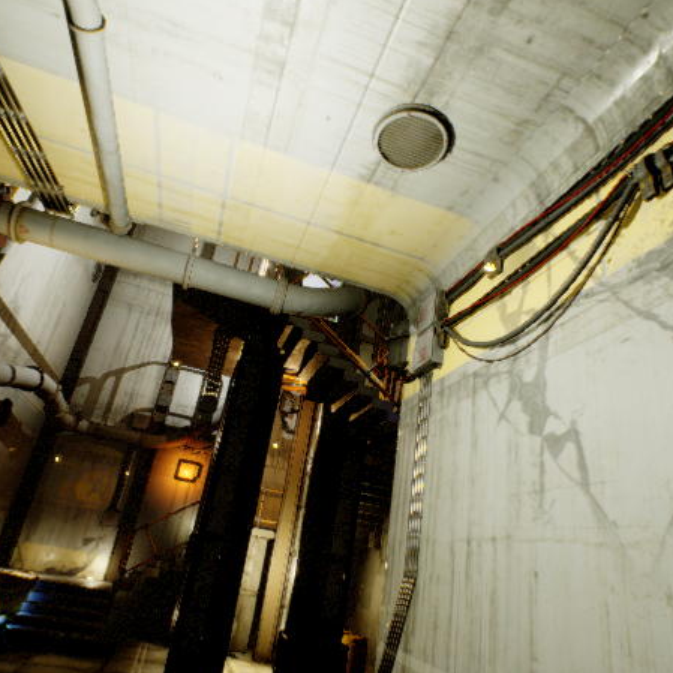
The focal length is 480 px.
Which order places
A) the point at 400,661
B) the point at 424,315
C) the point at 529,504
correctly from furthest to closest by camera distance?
the point at 424,315, the point at 400,661, the point at 529,504

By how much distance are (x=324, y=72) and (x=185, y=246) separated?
17.3m

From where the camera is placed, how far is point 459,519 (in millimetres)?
5084

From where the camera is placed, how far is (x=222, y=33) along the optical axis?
4582 mm

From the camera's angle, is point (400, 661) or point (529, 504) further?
point (400, 661)

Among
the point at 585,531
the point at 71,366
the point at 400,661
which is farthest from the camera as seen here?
the point at 71,366

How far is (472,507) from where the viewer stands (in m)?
4.92

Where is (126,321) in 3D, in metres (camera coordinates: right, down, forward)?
(-8.32, -0.53, 18.71)

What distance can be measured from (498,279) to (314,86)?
2911mm

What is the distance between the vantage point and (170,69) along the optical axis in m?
4.98

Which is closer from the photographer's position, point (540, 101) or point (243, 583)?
point (540, 101)

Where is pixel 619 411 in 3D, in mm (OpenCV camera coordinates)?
(2060, 561, 3553)

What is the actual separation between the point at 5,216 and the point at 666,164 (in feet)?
26.1

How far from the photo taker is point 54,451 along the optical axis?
1613 centimetres

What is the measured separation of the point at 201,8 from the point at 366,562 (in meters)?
15.5

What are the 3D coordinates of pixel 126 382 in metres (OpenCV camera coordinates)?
(-7.98, 1.81, 17.80)

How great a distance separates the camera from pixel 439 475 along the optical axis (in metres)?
5.74

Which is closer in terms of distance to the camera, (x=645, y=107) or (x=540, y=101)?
(x=645, y=107)

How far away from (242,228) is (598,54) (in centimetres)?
464

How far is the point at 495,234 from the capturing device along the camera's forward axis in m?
6.07

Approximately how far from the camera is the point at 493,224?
6.07m

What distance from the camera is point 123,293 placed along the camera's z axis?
19125 millimetres

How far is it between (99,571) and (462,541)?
14.9 meters
